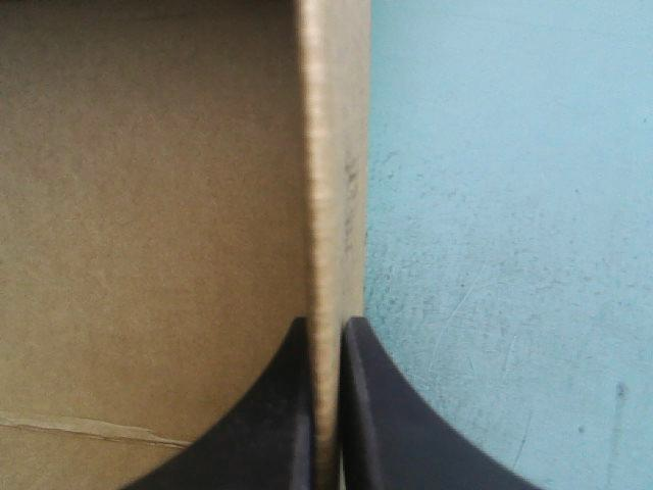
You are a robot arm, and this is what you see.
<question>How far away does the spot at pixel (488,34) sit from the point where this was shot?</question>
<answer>464 millimetres</answer>
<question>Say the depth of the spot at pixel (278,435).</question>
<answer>72 millimetres</answer>
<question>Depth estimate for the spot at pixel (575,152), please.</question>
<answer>406 millimetres</answer>
